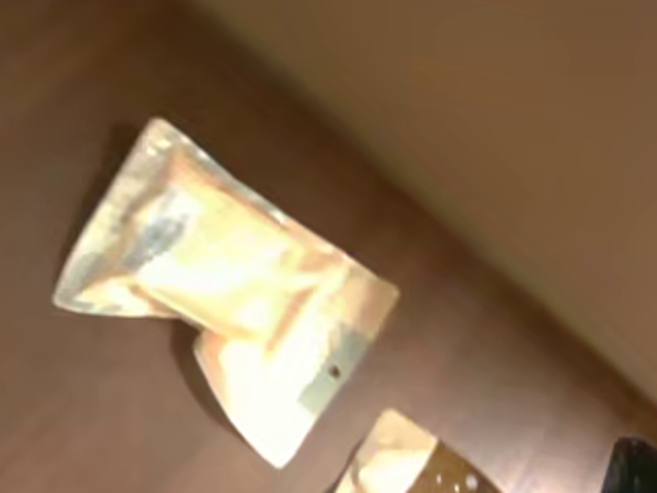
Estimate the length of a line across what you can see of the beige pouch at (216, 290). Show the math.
Actual size ≈ 22.1 cm
Endpoints: (99, 206), (343, 382)
Apparent size = √((343 - 99)² + (382 - 206)²) = 301 px
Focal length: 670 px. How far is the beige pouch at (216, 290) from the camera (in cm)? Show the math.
Depth = focal length · actual size / apparent size = 670 · 22.1 / 301 = 49.2 cm
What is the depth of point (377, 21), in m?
0.453
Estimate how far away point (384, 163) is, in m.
0.558
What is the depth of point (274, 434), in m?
0.473
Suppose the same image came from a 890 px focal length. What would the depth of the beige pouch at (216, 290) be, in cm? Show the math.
Depth = focal length · actual size / apparent size = 890 · 22.1 / 301 = 65.3 cm
